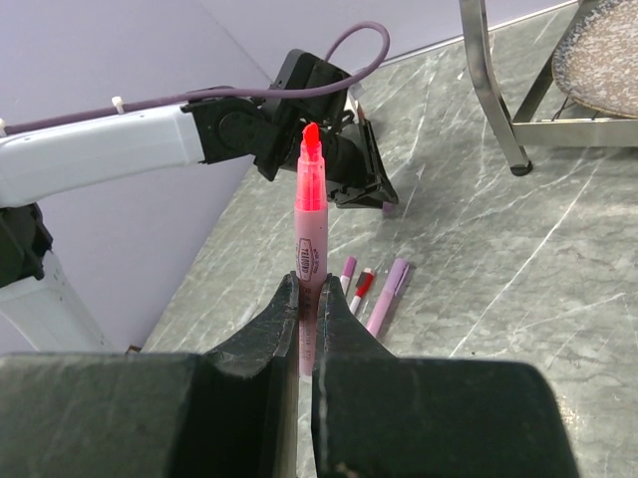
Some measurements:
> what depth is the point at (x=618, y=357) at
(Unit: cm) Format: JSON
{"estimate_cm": 30.4}
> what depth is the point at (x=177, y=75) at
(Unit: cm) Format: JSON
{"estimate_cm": 85.2}
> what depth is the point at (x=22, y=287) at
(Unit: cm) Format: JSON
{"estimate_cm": 36.8}
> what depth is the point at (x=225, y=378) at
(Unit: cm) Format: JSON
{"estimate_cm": 4.3}
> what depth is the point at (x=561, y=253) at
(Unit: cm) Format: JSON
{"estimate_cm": 37.4}
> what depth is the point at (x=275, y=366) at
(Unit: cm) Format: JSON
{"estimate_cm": 6.7}
